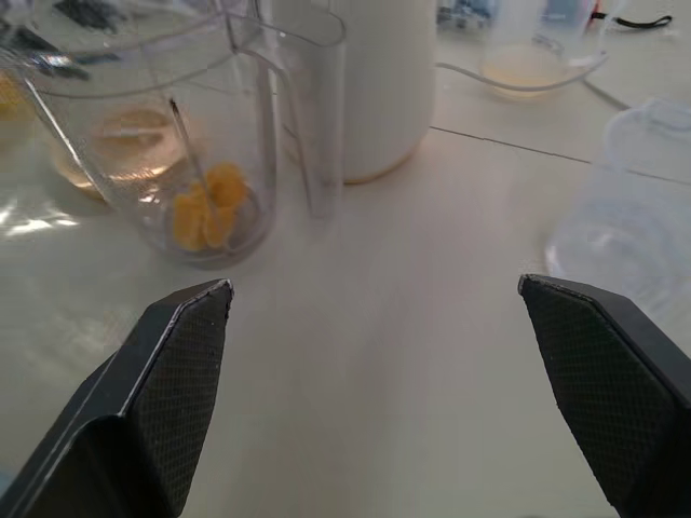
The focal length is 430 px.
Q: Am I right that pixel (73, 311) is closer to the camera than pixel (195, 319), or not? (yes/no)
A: No.
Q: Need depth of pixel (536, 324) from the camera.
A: 0.095m.
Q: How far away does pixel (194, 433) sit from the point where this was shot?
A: 0.074m.
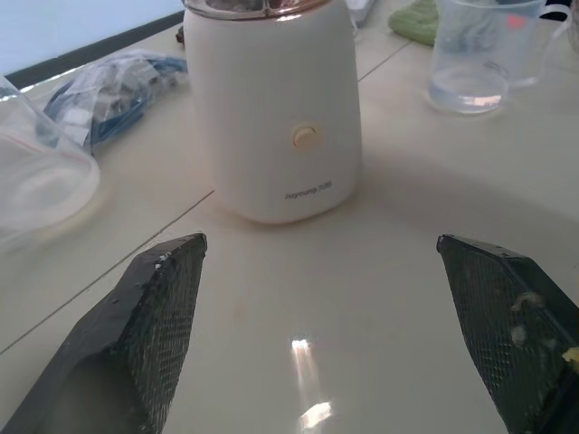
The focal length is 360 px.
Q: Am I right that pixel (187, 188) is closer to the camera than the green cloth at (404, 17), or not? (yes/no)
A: Yes.
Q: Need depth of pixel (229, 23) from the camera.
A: 0.213m.
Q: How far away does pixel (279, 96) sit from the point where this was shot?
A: 0.226m.
